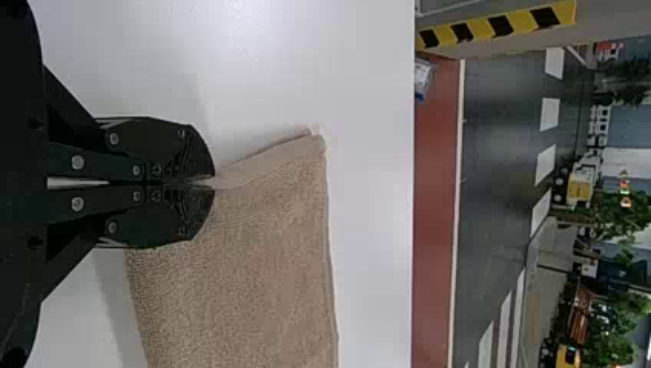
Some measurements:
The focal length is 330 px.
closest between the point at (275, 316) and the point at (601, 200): point at (275, 316)
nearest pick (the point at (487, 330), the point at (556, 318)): point at (487, 330)
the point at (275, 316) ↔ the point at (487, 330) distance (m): 4.78
